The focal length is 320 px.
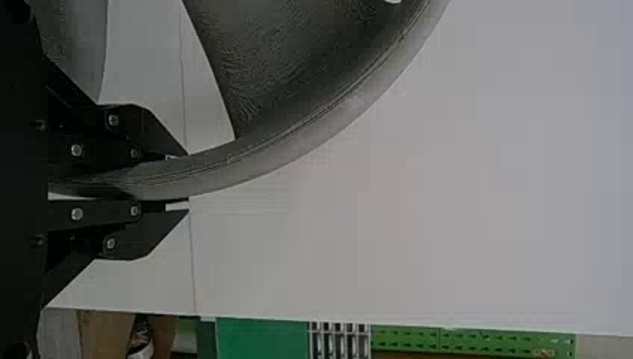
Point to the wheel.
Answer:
(321, 118)

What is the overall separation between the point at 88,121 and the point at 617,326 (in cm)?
51.4

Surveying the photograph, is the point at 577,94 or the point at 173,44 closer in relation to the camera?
the point at 577,94

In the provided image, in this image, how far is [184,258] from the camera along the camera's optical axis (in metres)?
0.411

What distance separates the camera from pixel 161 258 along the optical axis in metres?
0.415

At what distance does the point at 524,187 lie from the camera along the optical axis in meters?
0.353

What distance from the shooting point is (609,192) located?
1.127 ft

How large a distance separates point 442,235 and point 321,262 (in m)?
0.144

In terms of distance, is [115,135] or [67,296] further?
[67,296]

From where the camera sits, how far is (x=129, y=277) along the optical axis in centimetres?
42.3

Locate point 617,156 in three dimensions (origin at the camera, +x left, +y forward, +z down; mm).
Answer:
(-319, 340, -28)

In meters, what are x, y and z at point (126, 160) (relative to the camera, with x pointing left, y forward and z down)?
(0.070, 0.116, -0.008)

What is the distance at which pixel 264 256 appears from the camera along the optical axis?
0.397 metres

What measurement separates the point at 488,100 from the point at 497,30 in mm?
75

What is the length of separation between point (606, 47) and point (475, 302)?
30.8 centimetres

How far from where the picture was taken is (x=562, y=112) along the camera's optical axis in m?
0.343

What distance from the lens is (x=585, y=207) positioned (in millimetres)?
347

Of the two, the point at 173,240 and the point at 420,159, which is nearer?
the point at 420,159
